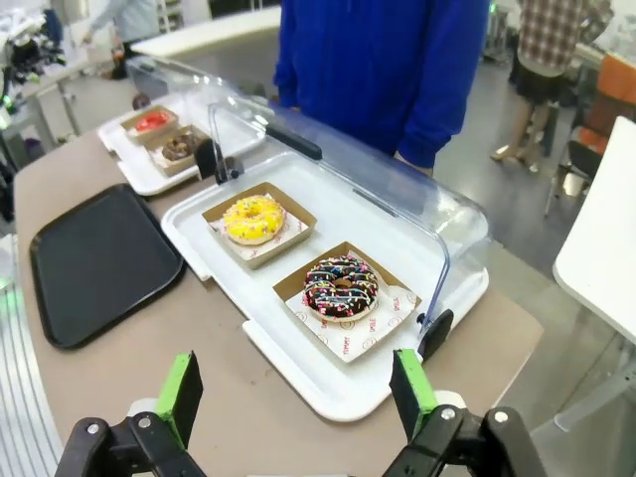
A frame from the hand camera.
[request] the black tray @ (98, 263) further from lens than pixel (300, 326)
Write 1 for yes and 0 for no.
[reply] 1
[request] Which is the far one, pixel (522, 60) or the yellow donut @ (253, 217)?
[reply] Pixel (522, 60)
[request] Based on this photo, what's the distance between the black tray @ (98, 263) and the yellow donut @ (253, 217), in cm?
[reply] 28.2 cm
